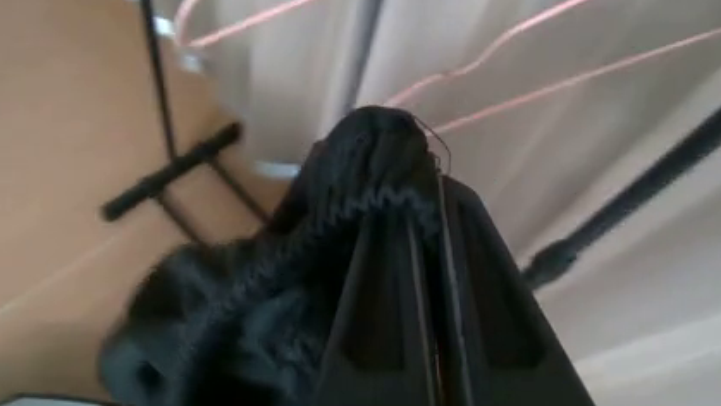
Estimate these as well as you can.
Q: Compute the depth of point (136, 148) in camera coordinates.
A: Roughly 1.46 m
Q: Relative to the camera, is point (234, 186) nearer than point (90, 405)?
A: Nope
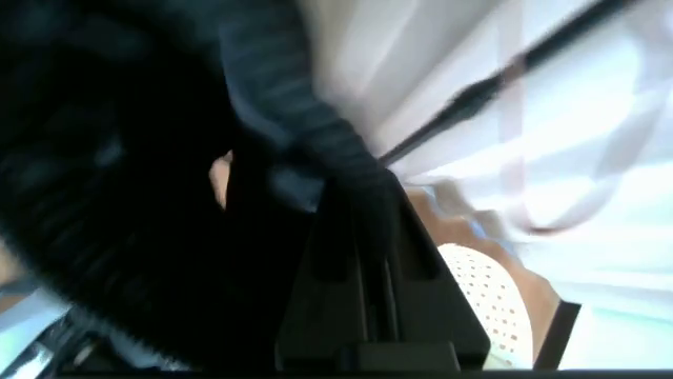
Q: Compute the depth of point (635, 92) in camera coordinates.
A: Roughly 0.48 m
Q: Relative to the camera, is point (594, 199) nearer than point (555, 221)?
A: Yep
